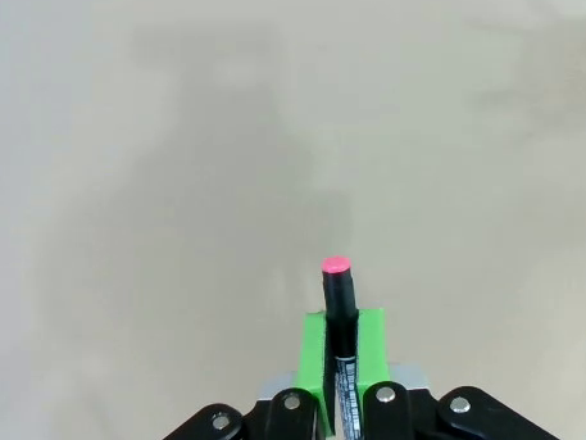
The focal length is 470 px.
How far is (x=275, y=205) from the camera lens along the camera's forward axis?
0.28 metres

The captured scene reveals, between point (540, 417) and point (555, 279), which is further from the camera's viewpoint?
point (540, 417)

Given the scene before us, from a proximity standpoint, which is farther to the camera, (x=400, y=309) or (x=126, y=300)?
(x=400, y=309)

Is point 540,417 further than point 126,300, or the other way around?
point 540,417

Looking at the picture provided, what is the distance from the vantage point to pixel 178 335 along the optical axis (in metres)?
0.29

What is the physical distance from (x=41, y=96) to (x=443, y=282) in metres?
0.29

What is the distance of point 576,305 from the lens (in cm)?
32.9

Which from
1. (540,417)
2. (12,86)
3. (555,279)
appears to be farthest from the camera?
(540,417)

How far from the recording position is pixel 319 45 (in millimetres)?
263

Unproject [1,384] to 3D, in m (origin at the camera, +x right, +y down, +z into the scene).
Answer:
(-0.219, 0.120, 0.284)

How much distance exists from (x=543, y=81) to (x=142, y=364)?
33.8cm

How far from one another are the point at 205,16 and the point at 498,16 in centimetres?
19.0

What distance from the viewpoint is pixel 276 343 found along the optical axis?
0.987 feet

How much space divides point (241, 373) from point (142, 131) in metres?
0.17

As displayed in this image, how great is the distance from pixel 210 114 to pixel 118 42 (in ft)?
0.24

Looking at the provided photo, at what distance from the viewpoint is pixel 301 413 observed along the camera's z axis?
0.10 m

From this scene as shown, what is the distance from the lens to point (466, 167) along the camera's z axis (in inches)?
11.45

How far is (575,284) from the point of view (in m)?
0.32

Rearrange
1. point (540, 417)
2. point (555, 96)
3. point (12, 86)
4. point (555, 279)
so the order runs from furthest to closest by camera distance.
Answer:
point (540, 417) → point (555, 279) → point (555, 96) → point (12, 86)

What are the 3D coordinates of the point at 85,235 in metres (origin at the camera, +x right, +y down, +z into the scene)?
(-0.130, 0.010, 0.271)

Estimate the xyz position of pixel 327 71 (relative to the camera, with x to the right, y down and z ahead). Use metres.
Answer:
(0.020, -0.089, 0.267)

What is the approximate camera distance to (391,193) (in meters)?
0.29

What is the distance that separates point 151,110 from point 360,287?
0.17 meters
